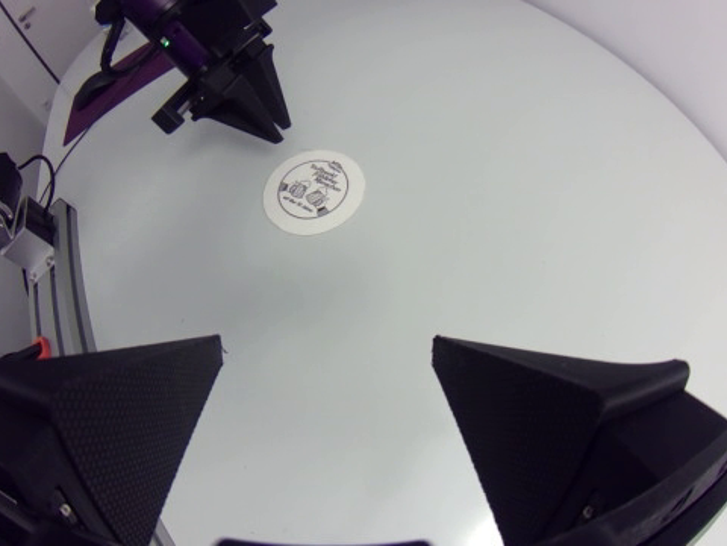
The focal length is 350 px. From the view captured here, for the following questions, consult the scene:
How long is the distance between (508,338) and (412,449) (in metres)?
0.113

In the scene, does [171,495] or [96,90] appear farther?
[96,90]

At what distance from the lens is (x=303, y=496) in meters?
0.224

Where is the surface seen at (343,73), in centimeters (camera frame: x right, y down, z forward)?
(-2.2, -26.2, 40.1)

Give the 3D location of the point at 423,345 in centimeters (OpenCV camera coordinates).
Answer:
(4.7, 5.6, 26.3)

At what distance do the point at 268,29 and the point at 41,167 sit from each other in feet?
1.926

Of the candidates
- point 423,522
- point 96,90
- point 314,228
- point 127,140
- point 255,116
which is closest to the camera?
point 423,522

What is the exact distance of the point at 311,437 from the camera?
243 millimetres

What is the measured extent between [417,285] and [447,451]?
0.443 feet

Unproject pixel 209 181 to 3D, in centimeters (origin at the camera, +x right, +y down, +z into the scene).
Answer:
(-17.2, -10.3, 35.1)

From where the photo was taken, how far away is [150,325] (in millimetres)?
291

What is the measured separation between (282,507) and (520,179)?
0.363 metres

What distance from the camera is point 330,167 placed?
0.337 m

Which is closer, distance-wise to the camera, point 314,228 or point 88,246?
point 314,228

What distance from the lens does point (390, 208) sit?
312 mm

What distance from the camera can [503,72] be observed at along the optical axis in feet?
1.243

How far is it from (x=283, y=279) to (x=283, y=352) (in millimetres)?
64

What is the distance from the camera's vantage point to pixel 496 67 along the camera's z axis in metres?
0.383

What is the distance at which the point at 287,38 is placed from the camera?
0.461 meters

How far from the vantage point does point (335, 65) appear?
41.1cm

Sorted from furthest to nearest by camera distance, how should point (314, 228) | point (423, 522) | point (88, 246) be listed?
point (88, 246) → point (314, 228) → point (423, 522)

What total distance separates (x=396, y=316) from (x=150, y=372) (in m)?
0.221
